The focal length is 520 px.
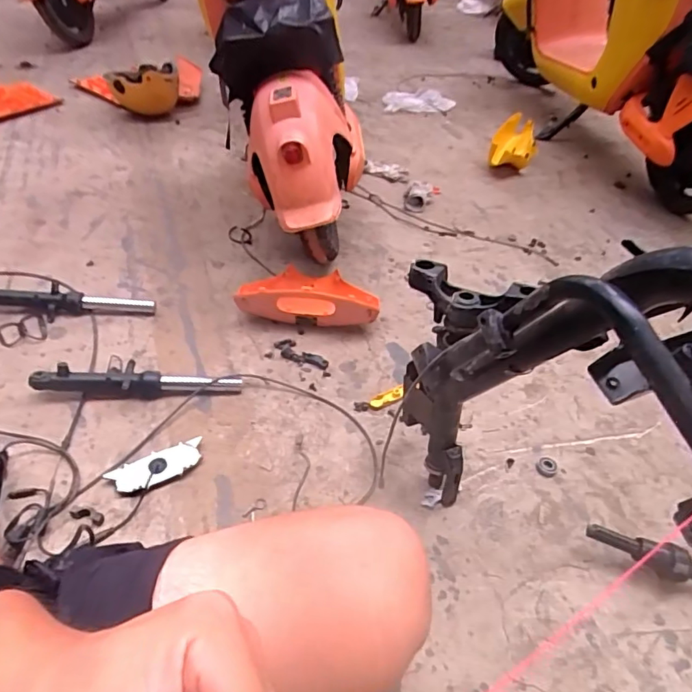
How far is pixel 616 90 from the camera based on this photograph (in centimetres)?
179.5

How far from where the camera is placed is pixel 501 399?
98.6 centimetres

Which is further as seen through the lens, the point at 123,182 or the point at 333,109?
the point at 123,182

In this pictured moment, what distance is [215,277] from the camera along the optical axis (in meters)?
1.226

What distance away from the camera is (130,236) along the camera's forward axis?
1.327 metres

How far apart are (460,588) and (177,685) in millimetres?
634

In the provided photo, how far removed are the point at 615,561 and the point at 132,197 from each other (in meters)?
1.422

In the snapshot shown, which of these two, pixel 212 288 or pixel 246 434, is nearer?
pixel 246 434

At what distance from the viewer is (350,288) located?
1.136 m

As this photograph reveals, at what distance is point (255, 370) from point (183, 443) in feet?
0.706

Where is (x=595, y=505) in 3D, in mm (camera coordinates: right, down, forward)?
(401, 256, 830)

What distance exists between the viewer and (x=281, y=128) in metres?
1.036

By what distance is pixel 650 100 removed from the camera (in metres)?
1.675

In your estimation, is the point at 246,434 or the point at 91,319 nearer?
the point at 246,434

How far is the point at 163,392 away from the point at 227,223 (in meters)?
0.621

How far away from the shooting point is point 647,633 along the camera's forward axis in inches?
27.27

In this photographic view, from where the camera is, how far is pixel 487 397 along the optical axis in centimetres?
98.0

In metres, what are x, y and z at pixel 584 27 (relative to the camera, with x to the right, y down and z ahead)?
(1.032, -1.376, 2.228)

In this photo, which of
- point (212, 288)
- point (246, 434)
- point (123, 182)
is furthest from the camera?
point (123, 182)

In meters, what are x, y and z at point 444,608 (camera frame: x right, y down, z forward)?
(0.134, 0.358, 0.703)

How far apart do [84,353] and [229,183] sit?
797 millimetres

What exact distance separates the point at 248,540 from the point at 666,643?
68.5cm

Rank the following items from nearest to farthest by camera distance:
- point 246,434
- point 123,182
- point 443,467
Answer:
1. point 443,467
2. point 246,434
3. point 123,182
